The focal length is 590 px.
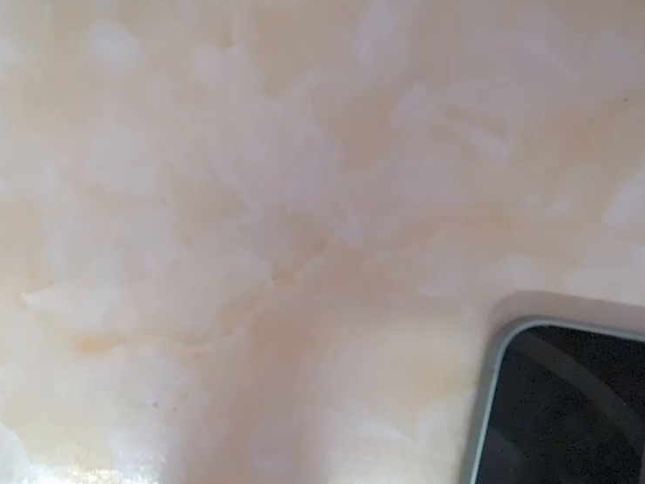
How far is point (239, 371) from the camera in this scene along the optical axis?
0.583ft

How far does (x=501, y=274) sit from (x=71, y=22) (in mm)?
144

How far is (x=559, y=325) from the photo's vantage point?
0.17 metres

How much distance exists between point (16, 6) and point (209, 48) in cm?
6.1

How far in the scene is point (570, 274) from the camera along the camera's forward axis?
18.3 cm

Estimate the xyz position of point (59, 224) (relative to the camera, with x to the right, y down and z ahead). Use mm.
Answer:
(-82, -5, 172)

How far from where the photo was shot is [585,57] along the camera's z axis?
18.0 cm

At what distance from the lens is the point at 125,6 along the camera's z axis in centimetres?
17.0

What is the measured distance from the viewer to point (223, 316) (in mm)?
176

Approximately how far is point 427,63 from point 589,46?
0.138 ft

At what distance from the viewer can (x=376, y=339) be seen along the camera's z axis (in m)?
0.18

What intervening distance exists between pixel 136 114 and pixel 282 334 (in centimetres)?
7.6

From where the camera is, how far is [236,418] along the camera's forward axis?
17.8 cm

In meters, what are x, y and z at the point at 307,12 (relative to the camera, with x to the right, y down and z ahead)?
(-0.006, -0.061, 0.174)

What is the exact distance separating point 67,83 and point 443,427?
0.15m

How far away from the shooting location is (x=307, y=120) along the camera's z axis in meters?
0.17

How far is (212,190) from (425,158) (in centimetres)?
6.2

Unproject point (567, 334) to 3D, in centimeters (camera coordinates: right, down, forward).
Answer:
(6.3, 2.4, 17.3)
